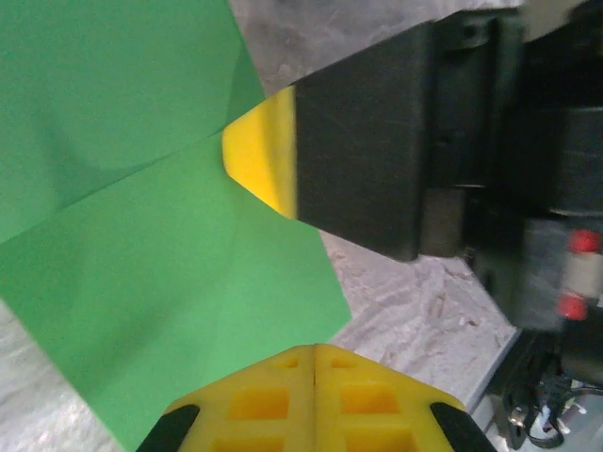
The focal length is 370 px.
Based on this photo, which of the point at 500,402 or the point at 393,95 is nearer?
the point at 393,95

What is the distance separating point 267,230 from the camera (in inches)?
5.54

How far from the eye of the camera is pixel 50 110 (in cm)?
9.7

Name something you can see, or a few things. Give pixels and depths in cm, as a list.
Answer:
- paper (142, 265): 11.5 cm

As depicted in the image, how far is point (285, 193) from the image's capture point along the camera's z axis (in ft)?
0.331

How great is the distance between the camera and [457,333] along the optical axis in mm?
229

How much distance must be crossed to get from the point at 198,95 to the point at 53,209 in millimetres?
55

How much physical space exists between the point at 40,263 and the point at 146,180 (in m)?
0.036

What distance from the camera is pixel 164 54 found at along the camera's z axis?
11.3 cm

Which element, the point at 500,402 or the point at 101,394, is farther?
the point at 500,402

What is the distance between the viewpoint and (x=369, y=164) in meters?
0.092

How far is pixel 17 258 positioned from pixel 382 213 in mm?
96

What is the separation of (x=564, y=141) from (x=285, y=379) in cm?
6.8

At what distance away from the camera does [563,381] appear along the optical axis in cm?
31.1

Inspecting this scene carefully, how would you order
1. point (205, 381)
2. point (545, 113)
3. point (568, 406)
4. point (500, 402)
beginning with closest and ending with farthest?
point (545, 113) < point (205, 381) < point (500, 402) < point (568, 406)

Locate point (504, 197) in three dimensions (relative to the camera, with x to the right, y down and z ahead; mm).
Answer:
(48, -7, 88)

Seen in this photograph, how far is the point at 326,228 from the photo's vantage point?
0.330 ft

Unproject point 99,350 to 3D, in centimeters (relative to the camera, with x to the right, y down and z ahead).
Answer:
(-6.2, 3.7, 10.9)
